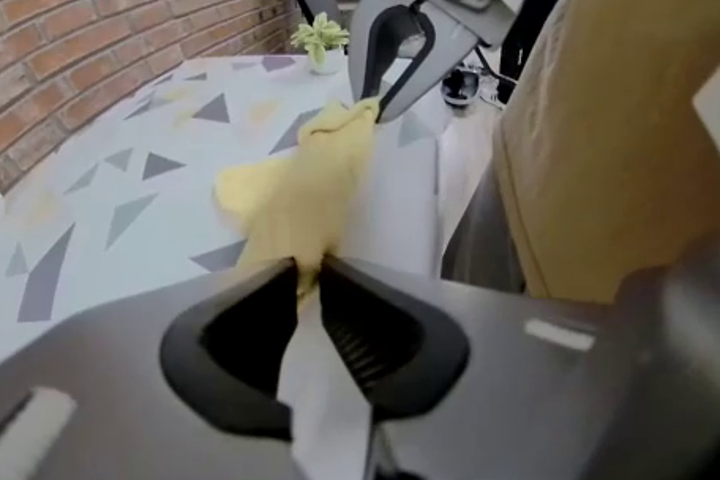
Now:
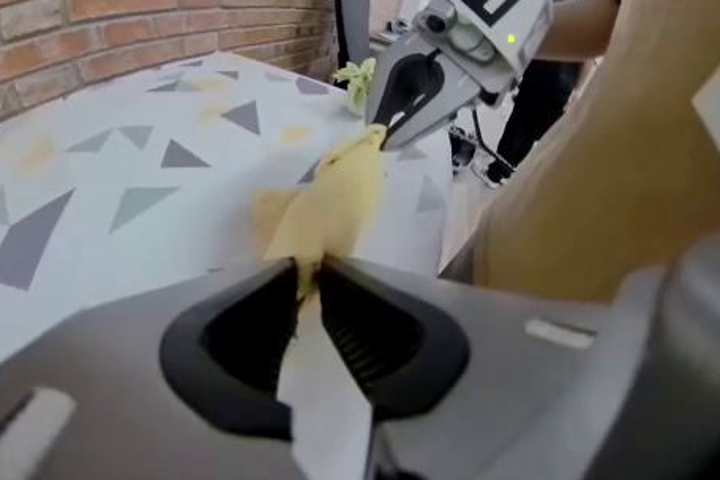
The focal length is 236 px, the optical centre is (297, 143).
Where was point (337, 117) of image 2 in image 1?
[305, 83]
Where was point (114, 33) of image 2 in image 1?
[81, 77]
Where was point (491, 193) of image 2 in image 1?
[507, 117]
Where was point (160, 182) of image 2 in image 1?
[143, 193]
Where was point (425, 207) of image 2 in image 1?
[409, 142]
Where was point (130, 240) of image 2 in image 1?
[123, 251]
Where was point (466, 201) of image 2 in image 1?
[483, 132]
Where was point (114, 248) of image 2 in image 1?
[111, 262]
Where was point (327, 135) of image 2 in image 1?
[297, 102]
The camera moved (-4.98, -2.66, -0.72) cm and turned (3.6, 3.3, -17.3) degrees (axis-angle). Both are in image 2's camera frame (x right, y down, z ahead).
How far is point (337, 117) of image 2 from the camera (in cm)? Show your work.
Match in image 1: (305, 83)
Lens distortion: small
With the camera's turn undone = (305, 83) rotated by (-3.6, -3.3, 17.3) degrees = (307, 101)
Disparity in x = 307 - 337 = -30 px
Pixels from centre = 307 - 297 = 10 px
Depth = (focal length * move right - pixels from centre * move ahead) / disparity = (236 * (-4.98) - 10 * (-0.72)) / (-30) = (-1175.28 - (-7.2)) / (-30) = -1168.08 / (-30) = 38.9 cm
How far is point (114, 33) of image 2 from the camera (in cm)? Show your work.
Match in image 1: (81, 77)
Lens distortion: too large to triangulate
Depth by eye ≈ 37.1 cm
